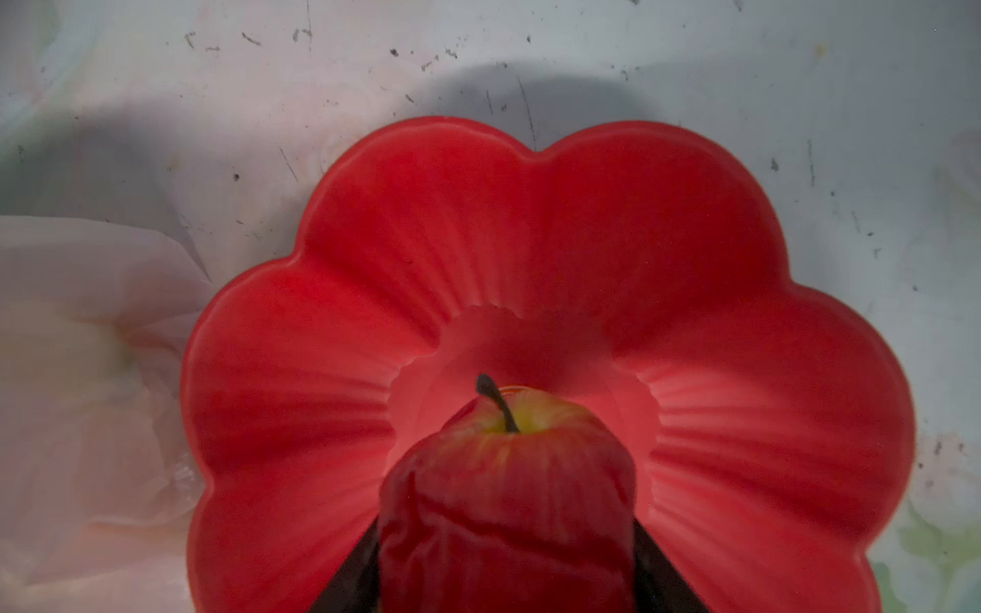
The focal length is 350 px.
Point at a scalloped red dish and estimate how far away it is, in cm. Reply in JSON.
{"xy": [580, 269], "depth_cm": 14.6}
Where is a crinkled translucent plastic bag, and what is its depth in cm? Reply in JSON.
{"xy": [93, 505], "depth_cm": 10.8}
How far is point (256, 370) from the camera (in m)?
0.136
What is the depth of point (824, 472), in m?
0.122
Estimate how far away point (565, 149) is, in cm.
10.8
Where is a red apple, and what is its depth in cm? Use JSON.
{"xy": [506, 518], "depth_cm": 6.8}
